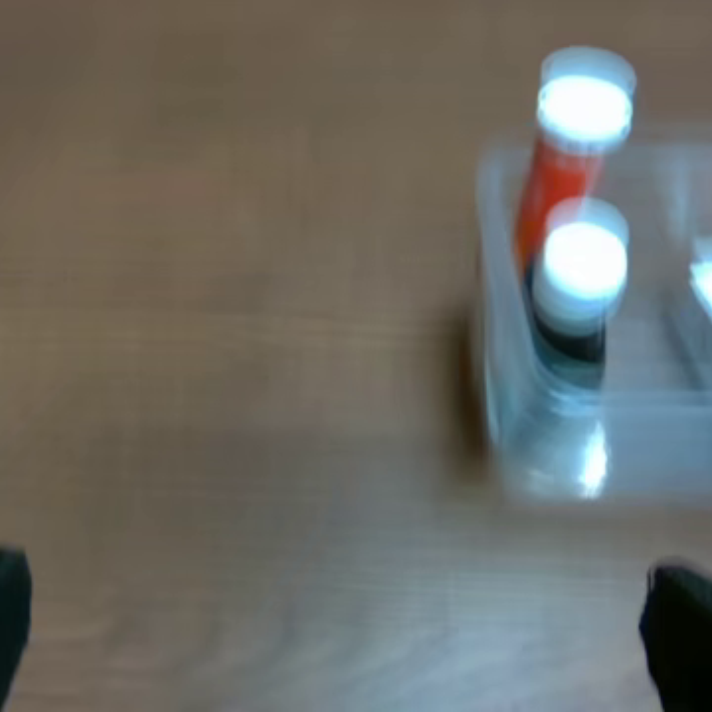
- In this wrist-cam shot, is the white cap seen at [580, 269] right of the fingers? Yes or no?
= yes
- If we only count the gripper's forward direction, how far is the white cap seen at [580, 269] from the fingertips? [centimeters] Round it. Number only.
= 14
